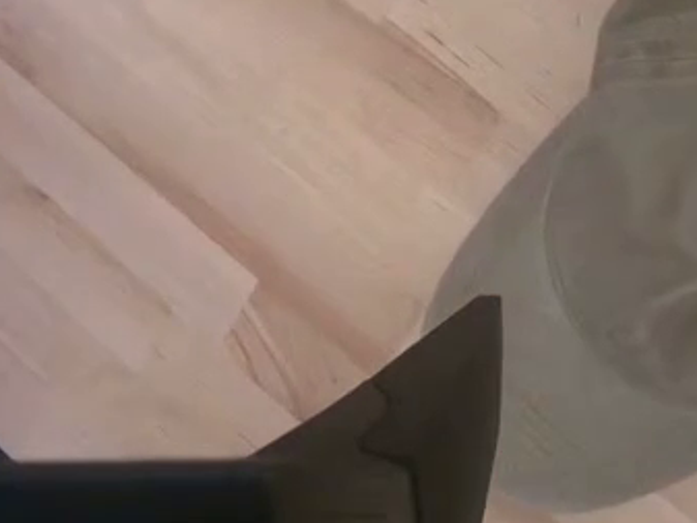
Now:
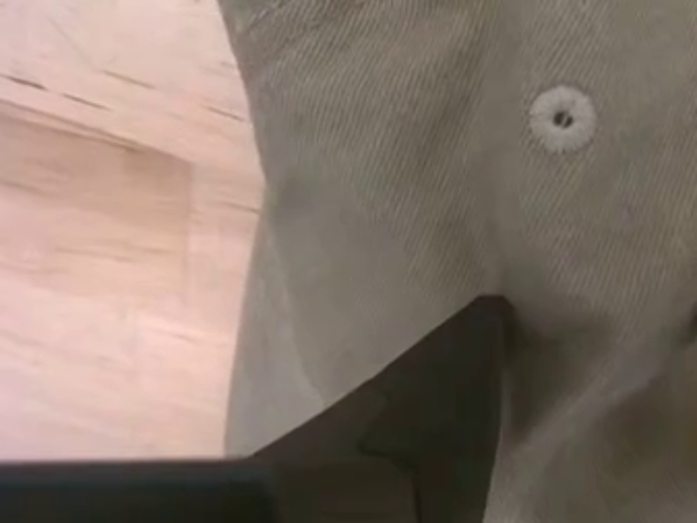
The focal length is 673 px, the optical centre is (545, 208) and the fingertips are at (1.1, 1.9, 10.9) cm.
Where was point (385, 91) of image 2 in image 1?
[658, 117]
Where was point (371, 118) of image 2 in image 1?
[646, 126]
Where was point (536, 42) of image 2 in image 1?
out of view
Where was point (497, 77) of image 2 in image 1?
out of view
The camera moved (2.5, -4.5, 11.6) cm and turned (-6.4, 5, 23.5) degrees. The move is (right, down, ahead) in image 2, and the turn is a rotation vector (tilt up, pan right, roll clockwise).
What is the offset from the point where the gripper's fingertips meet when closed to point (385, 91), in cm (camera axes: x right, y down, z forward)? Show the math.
Same point in image 1: (658, 117)
Lens distortion: small
Without the rotation = (658, 117) rotated by (6.4, -5, -23.5) degrees = (540, 15)
Disparity in x = 540 - 385 = 155 px
Pixels from centre = 540 - 545 = -5 px
Depth = (focal length · move right - pixels from centre · move ahead) / disparity = (673 · 2.5 - (-5) · 11.6) / 155 = (1682.5 - (-58)) / 155 = 1740.5 / 155 = 11.2 cm
Right of the camera = (x - centre x) · depth / focal length = (385 - 545) · 11.2 / 673 = -2.7 cm
Down from the camera = (y - centre y) · depth / focal length = (91 - 208) · 11.2 / 673 = -1.9 cm
Offset = (right, down, depth) - fingertips = (-2.7, -1.9, 11.2) - (1.1, 1.9, 10.9) = (-3.8, -3.8, 0.3) cm
Would the fingertips close on that exact spot? no
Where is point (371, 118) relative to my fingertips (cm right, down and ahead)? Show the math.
Same point in image 1: (646, 126)
Lens distortion: small
Without the rotation = (646, 126) rotated by (6.4, -5, -23.5) degrees = (533, 29)
Disparity in x = 533 - 371 = 162 px
Pixels from centre = 533 - 545 = -12 px
Depth = (focal length · move right - pixels from centre · move ahead) / disparity = (673 · 2.5 - (-12) · 11.6) / 162 = (1682.5 - (-139.2)) / 162 = 1821.7 / 162 = 11.2 cm
Right of the camera = (x - centre x) · depth / focal length = (371 - 545) · 11.2 / 673 = -2.9 cm
Down from the camera = (y - centre y) · depth / focal length = (118 - 208) · 11.2 / 673 = -1.5 cm
Offset = (right, down, depth) - fingertips = (-2.9, -1.5, 11.2) - (1.1, 1.9, 10.9) = (-4.0, -3.4, 0.3) cm
Would the fingertips close on that exact spot? no
